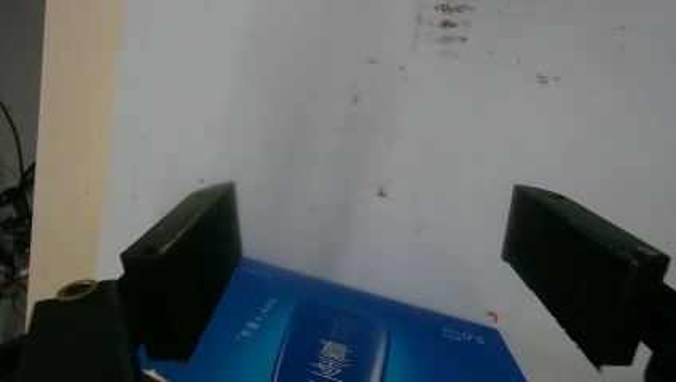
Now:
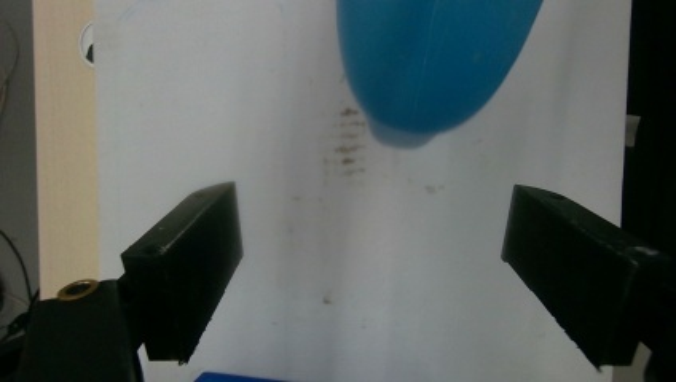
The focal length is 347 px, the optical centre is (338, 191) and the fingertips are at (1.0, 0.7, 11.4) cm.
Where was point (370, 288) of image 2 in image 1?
[438, 187]
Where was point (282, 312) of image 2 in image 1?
[327, 198]
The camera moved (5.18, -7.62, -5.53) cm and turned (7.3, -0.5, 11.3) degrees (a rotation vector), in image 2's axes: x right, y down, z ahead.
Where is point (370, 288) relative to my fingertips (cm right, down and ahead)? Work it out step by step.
Match in image 1: (438, 187)
Lens distortion: small
With the camera's turn undone = (438, 187) rotated by (-7.3, 0.5, -11.3) degrees = (443, 211)
Disparity in y = 211 - 288 = -77 px
Pixels from centre = 211 - 191 = 20 px
Depth = (focal length * move down - pixels from centre * move ahead) / disparity = (347 * (-7.62) - 20 * (-5.53)) / (-77) = (-2644.14 - (-110.6)) / (-77) = -2533.54 / (-77) = 32.9 cm
Right of the camera = (x - centre x) * depth / focal length = (370 - 338) * 32.9 / 347 = 3.0 cm
Down from the camera = (y - centre y) * depth / focal length = (288 - 191) * 32.9 / 347 = 9.2 cm
From the fingertips = (right, down, depth) - fingertips = (3.0, 9.2, 32.9) - (1.0, 0.7, 11.4) = (2.0, 8.5, 21.5) cm
Is that point where the fingertips would close? no
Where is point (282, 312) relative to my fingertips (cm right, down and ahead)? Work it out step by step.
Match in image 1: (327, 198)
Lens distortion: small
With the camera's turn undone = (327, 198) rotated by (-7.3, 0.5, -11.3) degrees = (336, 244)
Disparity in y = 244 - 312 = -68 px
Pixels from centre = 244 - 191 = 53 px
Depth = (focal length * move down - pixels from centre * move ahead) / disparity = (347 * (-7.62) - 53 * (-5.53)) / (-68) = (-2644.14 - (-293.09)) / (-68) = -2351.05 / (-68) = 34.6 cm
Right of the camera ~ -5.5 cm
Down from the camera ~ 12.2 cm
From the fingertips = (right, down, depth) - fingertips = (-5.5, 12.2, 34.6) - (1.0, 0.7, 11.4) = (-6.5, 11.5, 23.2) cm
Is that point where the fingertips would close? no
